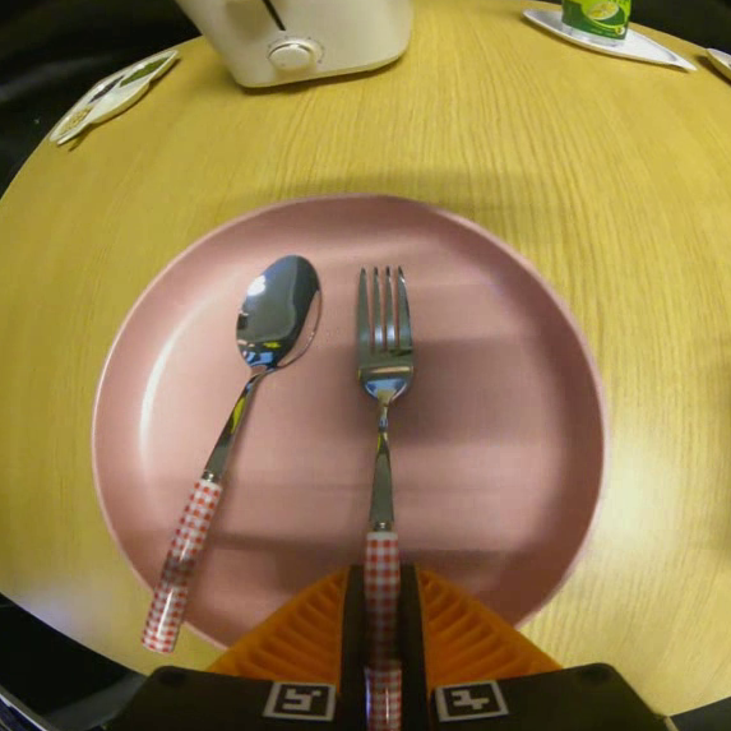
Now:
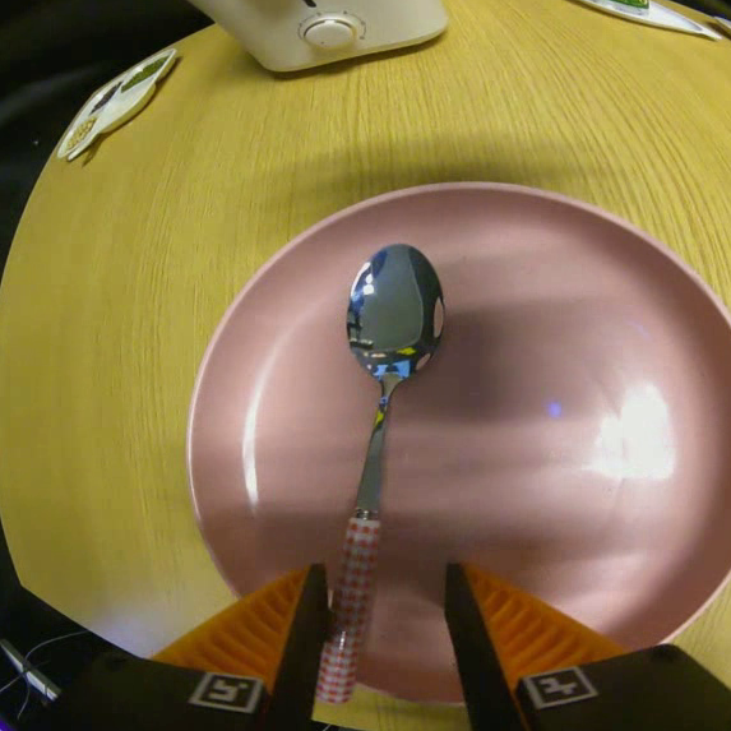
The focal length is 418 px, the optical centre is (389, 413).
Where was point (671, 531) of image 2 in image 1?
[515, 528]
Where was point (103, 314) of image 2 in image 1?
[53, 292]
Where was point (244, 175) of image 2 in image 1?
[190, 179]
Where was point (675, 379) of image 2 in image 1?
[526, 381]
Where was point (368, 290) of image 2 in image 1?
[259, 289]
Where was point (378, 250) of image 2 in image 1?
[276, 256]
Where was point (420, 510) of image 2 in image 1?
[275, 485]
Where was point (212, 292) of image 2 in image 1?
[141, 281]
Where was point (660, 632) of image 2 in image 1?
hidden
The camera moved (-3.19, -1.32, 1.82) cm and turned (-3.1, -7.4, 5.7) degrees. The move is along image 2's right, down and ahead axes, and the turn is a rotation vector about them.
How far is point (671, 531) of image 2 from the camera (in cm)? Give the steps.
Match in image 1: (515, 528)
Lens distortion: too large to triangulate
Depth ≈ 11.8 cm
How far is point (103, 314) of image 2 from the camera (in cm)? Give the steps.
Match in image 1: (53, 292)
Lens distortion: too large to triangulate
Depth ≈ 20.5 cm
